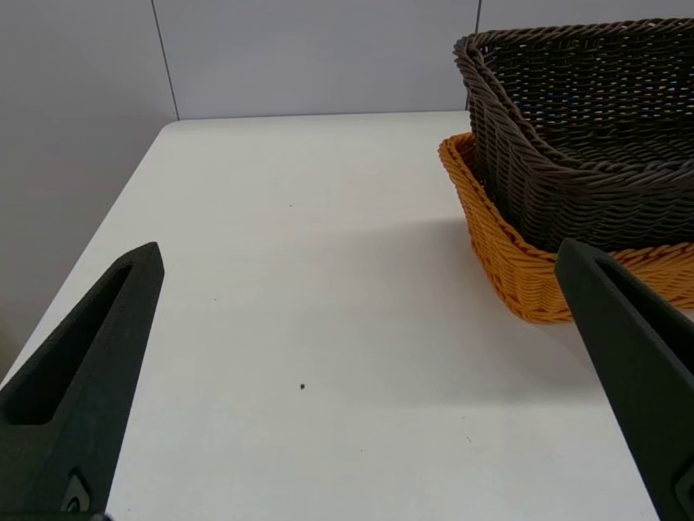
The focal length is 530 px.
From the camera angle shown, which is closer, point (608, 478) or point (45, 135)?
point (608, 478)

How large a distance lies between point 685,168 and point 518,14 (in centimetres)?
41.3

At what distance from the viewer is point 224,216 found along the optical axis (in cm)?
52.6

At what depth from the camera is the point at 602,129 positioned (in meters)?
0.496

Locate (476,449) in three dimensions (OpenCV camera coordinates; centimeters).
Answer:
(8.0, 11.7, 32.3)

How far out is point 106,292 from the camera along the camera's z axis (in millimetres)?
100

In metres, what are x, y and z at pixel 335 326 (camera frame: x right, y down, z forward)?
(-0.009, 0.051, 0.406)

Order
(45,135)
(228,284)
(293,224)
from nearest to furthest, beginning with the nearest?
(228,284), (293,224), (45,135)

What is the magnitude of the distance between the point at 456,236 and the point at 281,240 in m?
0.164

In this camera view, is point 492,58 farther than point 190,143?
No

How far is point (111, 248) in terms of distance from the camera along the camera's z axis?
485 millimetres

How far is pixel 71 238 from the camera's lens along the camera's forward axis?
0.845 m

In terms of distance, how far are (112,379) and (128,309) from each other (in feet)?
0.050

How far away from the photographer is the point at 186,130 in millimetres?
681

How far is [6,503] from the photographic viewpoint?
2.35 inches

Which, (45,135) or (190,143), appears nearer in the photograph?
(190,143)

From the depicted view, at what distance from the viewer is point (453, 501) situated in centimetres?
29.7

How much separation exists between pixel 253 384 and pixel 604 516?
228 millimetres

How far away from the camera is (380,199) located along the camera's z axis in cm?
54.8

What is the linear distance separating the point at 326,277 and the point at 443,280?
9.9 cm

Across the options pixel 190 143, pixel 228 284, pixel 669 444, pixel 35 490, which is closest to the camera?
pixel 35 490

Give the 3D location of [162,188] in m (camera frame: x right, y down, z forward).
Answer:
(-0.203, -0.078, 0.570)

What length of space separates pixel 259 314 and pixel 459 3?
18.03 inches
